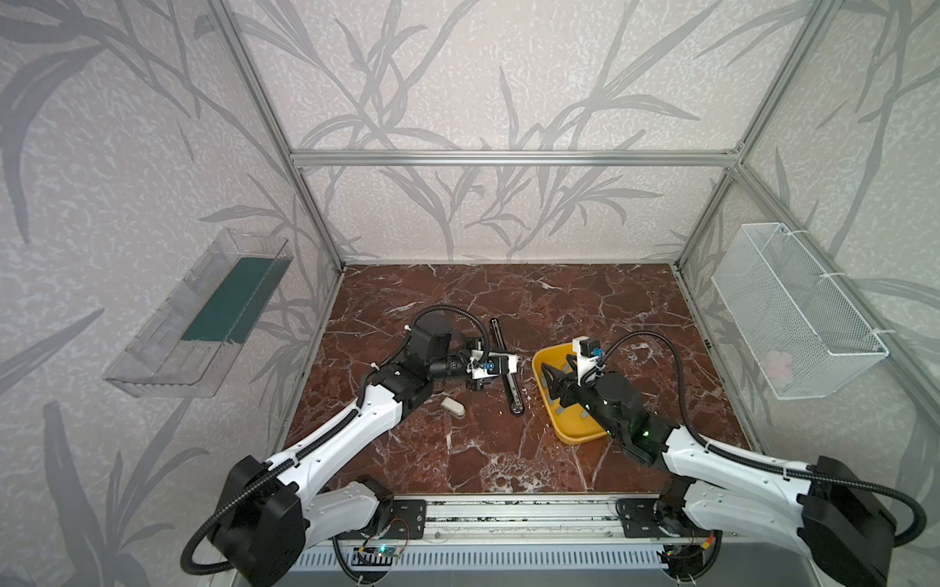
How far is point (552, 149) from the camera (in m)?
0.976
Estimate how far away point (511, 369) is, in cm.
61.7
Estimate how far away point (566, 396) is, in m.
0.713
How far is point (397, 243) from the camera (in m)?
1.219
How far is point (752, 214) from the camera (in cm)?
96.0
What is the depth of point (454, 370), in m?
0.651
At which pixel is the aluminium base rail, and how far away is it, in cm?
(396, 518), 74.7 cm
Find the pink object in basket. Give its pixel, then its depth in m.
(777, 362), 0.750 m
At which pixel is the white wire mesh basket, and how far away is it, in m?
(793, 340), 0.799 m
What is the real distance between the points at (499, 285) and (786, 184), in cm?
78.4
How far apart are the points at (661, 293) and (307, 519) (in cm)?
109.0
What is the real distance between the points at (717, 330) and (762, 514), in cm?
68.0
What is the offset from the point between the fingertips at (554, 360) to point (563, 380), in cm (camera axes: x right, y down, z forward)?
0.2, 2.2, -9.0
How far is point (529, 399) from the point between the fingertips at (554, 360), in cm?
17.6
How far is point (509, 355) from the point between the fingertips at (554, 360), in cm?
22.1
